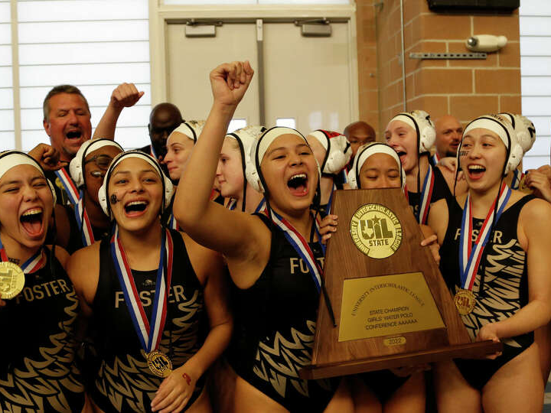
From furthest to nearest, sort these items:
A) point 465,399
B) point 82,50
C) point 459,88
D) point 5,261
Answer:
point 82,50 → point 459,88 → point 465,399 → point 5,261

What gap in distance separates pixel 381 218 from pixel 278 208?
439 mm

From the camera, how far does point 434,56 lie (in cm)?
580

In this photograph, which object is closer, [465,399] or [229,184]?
[465,399]

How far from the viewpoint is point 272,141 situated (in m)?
2.43

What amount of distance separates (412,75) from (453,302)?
13.8ft

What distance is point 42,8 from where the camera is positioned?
6.94m

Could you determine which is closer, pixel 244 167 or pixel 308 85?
pixel 244 167

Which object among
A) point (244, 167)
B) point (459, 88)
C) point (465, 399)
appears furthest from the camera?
point (459, 88)

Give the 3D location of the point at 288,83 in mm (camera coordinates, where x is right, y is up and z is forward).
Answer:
(158, 1530, 7162)

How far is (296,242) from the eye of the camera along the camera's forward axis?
238cm

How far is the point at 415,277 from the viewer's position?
7.63 ft

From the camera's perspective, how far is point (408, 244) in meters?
2.37

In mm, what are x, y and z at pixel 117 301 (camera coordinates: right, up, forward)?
(-646, -390, 2361)

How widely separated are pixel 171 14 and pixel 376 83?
2652 mm

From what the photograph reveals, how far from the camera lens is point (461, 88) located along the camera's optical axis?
5840mm

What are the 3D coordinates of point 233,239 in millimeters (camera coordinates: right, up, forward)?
(-156, -125, 2159)

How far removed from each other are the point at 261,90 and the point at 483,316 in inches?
201

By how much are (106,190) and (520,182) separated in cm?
226

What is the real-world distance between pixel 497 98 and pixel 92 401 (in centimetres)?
503

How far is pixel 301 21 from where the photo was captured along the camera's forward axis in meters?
7.12

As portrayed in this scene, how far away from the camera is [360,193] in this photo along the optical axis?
2.35 metres

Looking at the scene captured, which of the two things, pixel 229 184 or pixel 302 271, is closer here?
pixel 302 271
